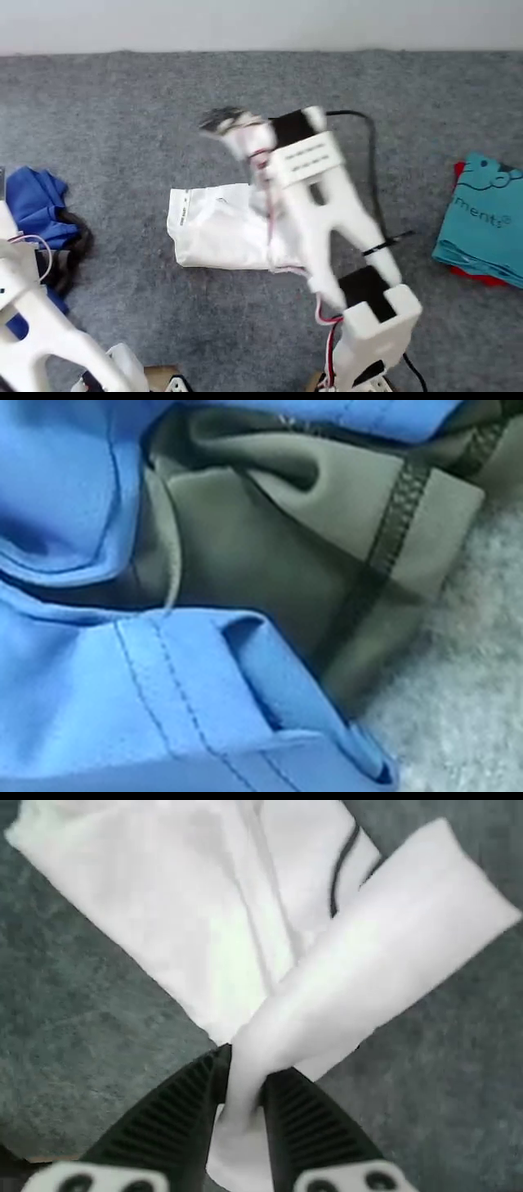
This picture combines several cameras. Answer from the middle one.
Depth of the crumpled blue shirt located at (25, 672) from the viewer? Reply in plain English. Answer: Relative to the camera, the crumpled blue shirt located at (25, 672) sits at a depth of 15.7 cm.
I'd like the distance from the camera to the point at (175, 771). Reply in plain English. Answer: In this image, the depth of the point at (175, 771) is roughly 15.3 cm.
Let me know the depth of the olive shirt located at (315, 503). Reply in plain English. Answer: In this image, the depth of the olive shirt located at (315, 503) is roughly 18.0 cm.
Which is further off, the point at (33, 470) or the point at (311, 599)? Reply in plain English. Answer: Between the point at (33, 470) and the point at (311, 599), the greater distance from the camera belongs to the point at (311, 599).
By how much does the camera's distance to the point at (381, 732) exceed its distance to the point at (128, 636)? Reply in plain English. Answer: The point at (381, 732) sits deeper in the scene than the point at (128, 636), by 5.8 cm.
